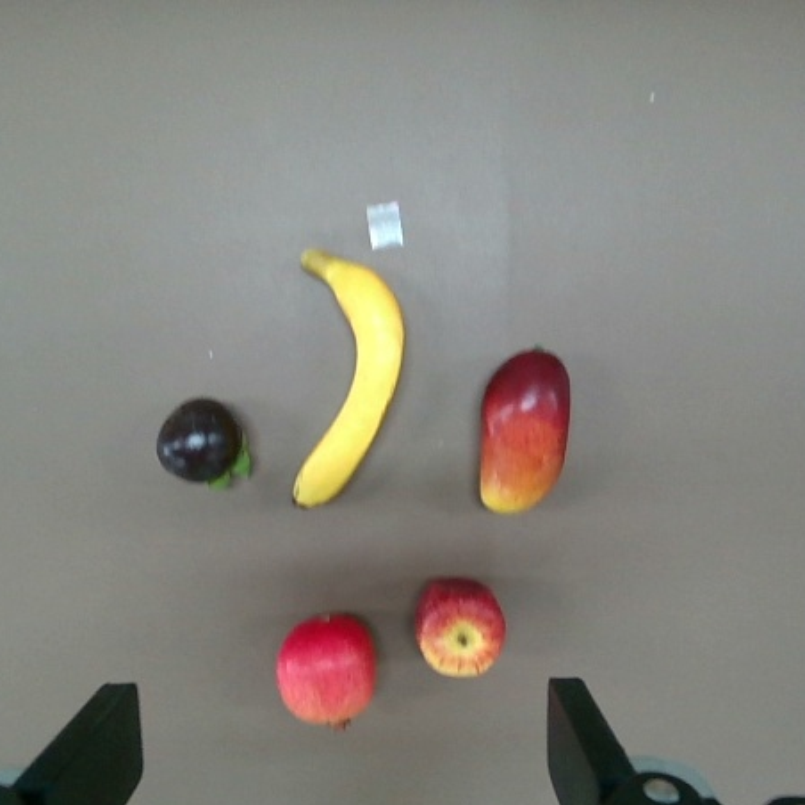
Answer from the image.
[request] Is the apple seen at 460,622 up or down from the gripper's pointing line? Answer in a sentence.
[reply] For pointing at the apple seen at 460,622, the required vertical shift in the gripper frame is down.
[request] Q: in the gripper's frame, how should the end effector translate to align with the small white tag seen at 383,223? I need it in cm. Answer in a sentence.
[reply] Move 0.4 cm right and 18.8 cm up.
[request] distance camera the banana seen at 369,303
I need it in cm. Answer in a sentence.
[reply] That's 48.9 cm.
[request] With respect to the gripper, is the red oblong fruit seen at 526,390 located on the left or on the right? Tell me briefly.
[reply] Should be right.
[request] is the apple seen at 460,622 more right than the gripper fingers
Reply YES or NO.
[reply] YES
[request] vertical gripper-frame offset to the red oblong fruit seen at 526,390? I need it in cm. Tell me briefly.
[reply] Should be 6.5 cm up.
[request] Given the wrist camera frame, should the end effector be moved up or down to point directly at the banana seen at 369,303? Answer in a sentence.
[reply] Shift up, then it points at the banana seen at 369,303.
